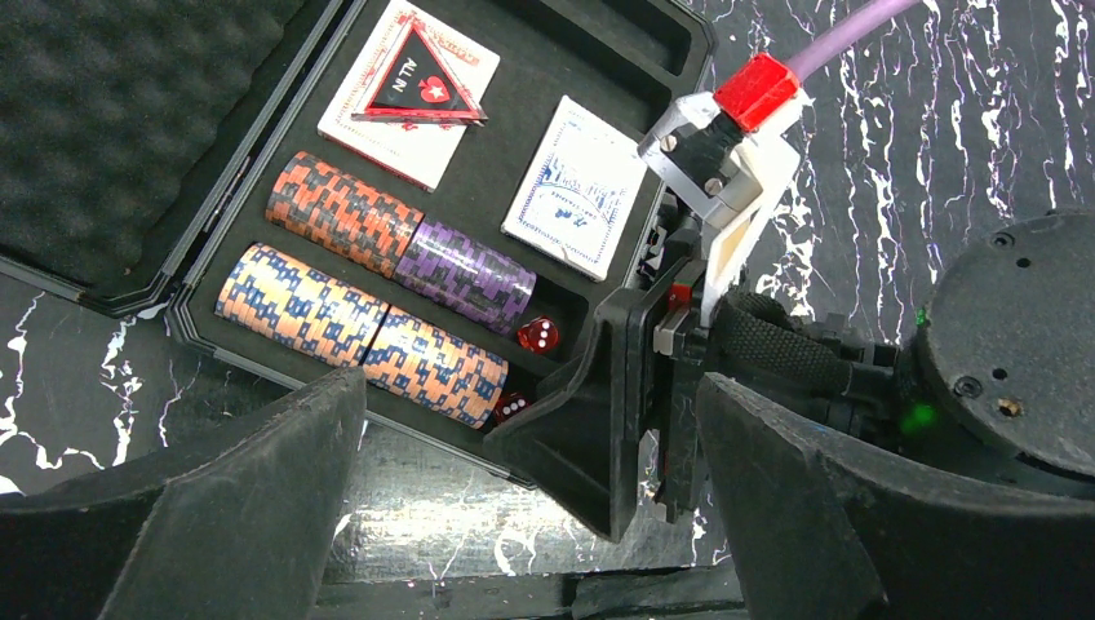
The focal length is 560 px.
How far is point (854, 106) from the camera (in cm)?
49.8
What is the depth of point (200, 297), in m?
0.26
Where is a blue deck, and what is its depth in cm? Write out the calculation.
Location: (577, 187)
Edge pixels: (529, 164), (630, 211)
Apparent span = sqrt((630 - 529)^2 + (211 - 164)^2) = 111 px
True span: about 6.6 cm
Depth = focal length * true span / apparent span = 560 * 6.6 / 111 = 33.3 cm
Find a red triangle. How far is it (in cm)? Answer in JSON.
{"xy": [411, 84], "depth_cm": 28.9}
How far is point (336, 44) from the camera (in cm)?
28.9
